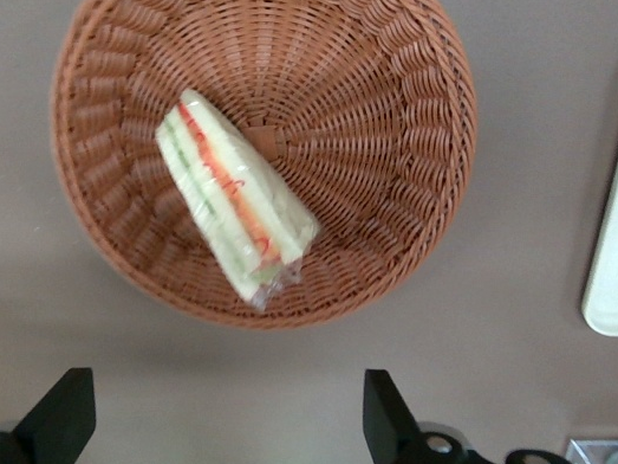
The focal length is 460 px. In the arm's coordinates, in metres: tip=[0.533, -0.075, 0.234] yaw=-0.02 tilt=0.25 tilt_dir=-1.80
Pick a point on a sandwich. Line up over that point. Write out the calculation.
Sandwich: at (235, 208)
Where the gripper would land: (256, 232)
Gap right in the image ≈ -0.014 m
Gap up in the image ≈ 0.010 m
Image right, in the arm's axes = (cos(yaw), sin(yaw)) = (cos(-0.02), sin(-0.02)) = (1.000, -0.020)
Image up, in the arm's axes = (-sin(yaw), cos(yaw)) = (0.020, 1.000)
Move = gap right * image right + gap up * image up = -0.014 * (1.000, -0.020) + 0.010 * (0.020, 1.000) = (-0.014, 0.010) m
Goal = tip + move = (0.533, -0.075) + (-0.014, 0.010) = (0.519, -0.065) m
Length of the move = sqrt((-0.014)^2 + 0.010^2) = 0.017 m
Lined up to begin with (within 0.02 m)? 0.017 < 0.02, so yes
